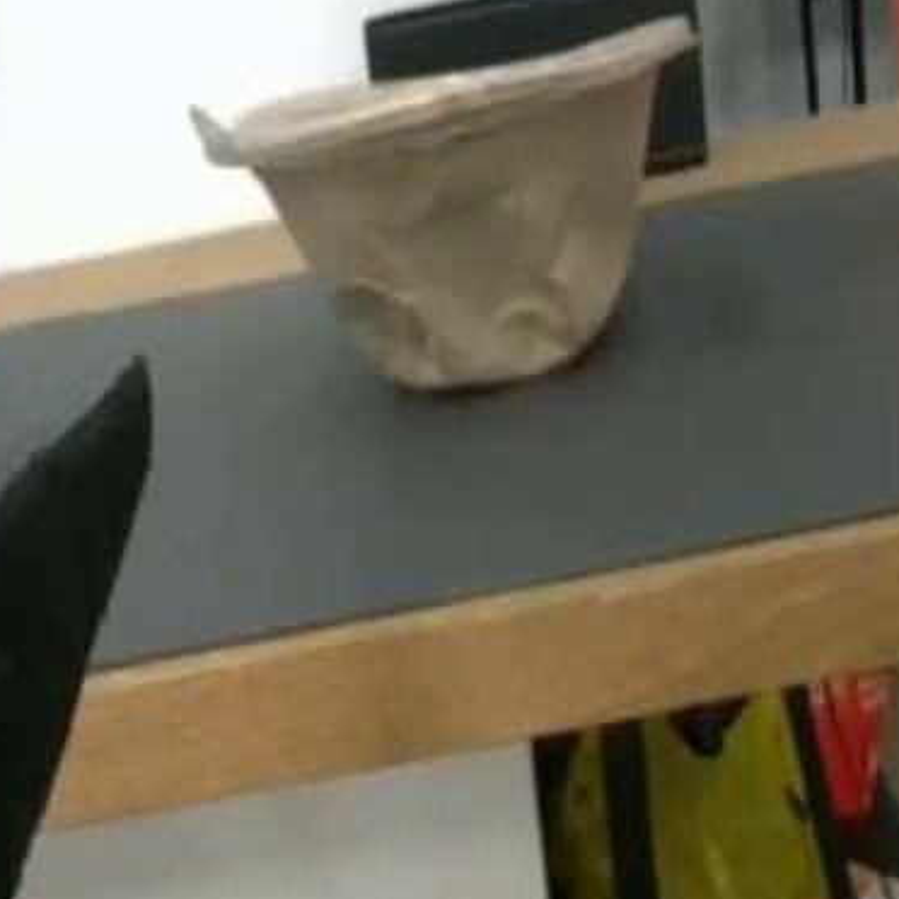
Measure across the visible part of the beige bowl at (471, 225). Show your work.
Real size ≈ 8.4 cm
Opposite edges: (441, 74), (504, 382)
Size in pixels = √((504 - 441)² + (382 - 74)²) = 314 px
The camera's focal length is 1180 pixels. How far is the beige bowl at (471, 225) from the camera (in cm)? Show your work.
Distance from the camera = focal length · real size / size in pixels = 1180 · 8.4 / 314 = 31.6 cm
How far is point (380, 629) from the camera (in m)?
0.238
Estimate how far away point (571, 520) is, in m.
0.263
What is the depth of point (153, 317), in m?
0.559
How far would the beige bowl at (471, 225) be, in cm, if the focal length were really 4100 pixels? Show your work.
Distance from the camera = focal length · real size / size in pixels = 4100 · 8.4 / 314 = 109.7 cm
